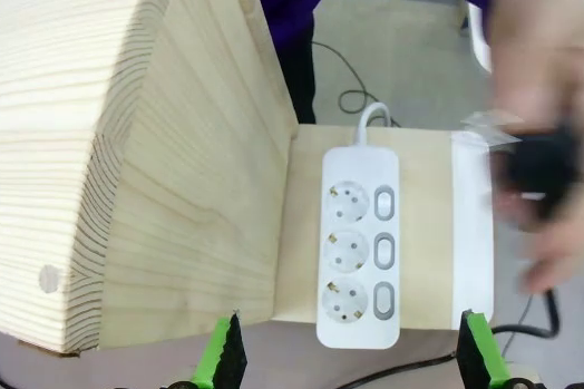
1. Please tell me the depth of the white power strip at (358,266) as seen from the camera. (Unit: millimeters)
It's roughly 336 millimeters from the lens.
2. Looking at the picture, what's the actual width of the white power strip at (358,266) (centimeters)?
6.8 centimeters
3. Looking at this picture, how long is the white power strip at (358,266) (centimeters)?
Looks like 19.6 centimeters.
